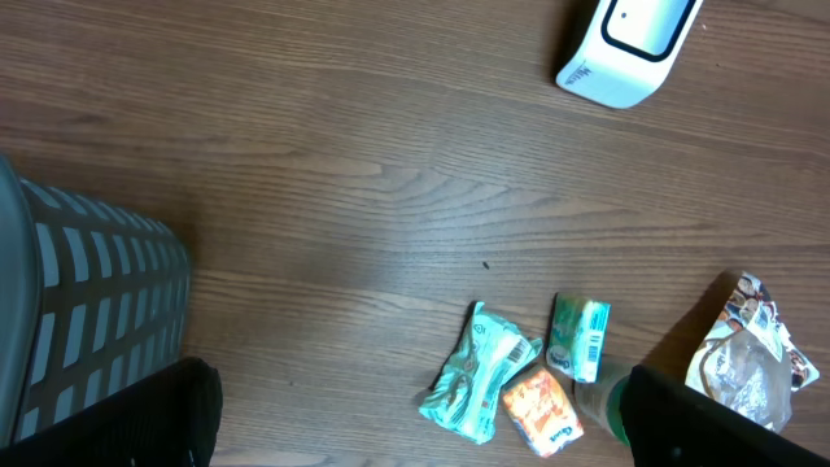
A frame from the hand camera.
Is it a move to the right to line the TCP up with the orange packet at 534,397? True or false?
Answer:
true
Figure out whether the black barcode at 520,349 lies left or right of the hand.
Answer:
right
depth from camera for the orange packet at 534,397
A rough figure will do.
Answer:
0.41 m
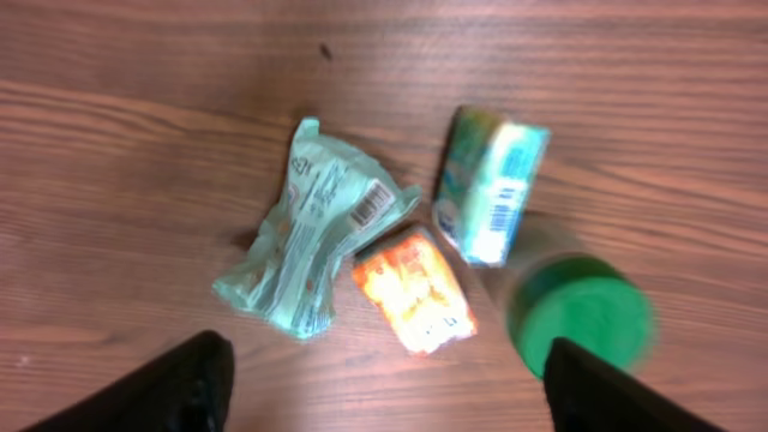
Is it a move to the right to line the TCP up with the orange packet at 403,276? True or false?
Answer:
true
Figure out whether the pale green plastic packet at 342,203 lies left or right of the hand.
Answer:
left
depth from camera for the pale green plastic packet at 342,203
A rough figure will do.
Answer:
0.21 m
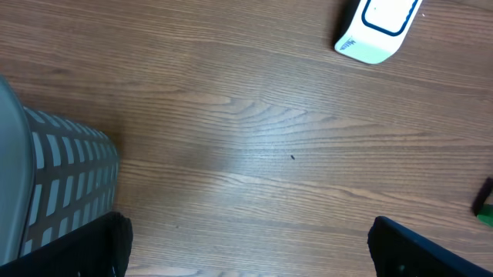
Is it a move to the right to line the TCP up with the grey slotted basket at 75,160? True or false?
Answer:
false
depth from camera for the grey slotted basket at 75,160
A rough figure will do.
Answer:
0.22 m
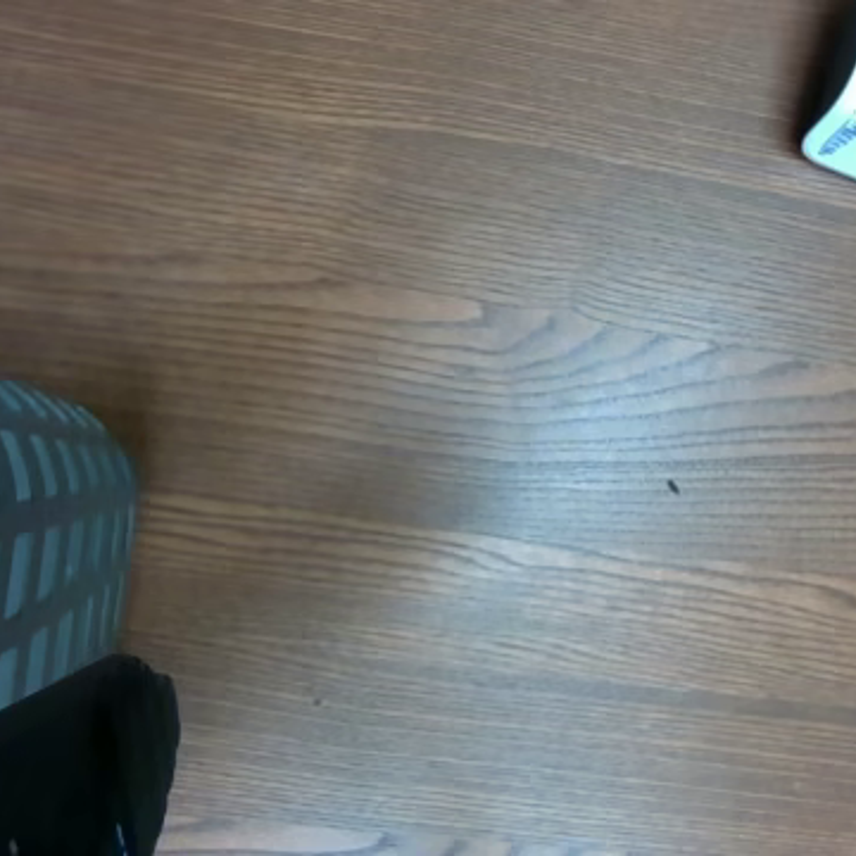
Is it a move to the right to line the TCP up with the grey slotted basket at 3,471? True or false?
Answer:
false
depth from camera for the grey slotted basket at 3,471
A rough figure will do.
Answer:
0.22 m
